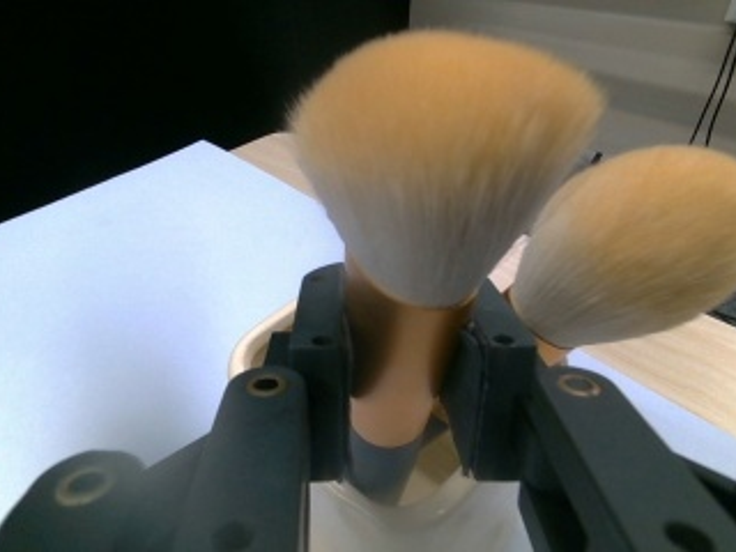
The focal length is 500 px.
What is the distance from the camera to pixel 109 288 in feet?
1.128

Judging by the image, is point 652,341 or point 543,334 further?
point 652,341

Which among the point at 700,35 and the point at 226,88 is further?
the point at 700,35

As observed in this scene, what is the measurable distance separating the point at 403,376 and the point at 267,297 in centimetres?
25.3

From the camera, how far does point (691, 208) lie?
0.098 metres

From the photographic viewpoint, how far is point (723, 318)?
121.3cm

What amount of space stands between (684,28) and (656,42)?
0.180ft

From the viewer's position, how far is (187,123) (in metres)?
0.963

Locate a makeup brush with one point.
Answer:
(440,162)

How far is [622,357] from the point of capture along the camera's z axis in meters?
0.305

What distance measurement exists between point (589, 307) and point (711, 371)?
0.246m

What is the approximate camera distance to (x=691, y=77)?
3.621 ft

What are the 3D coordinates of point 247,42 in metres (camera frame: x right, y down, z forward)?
(-0.239, -0.461, 0.973)

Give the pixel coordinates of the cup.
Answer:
(263, 334)

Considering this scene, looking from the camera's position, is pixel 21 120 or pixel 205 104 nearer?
pixel 21 120

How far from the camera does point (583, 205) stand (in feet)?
0.355

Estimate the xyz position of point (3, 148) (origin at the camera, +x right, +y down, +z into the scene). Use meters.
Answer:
(-0.590, -0.207, 0.778)

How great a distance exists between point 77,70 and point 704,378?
0.932 m

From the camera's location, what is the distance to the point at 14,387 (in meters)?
0.280
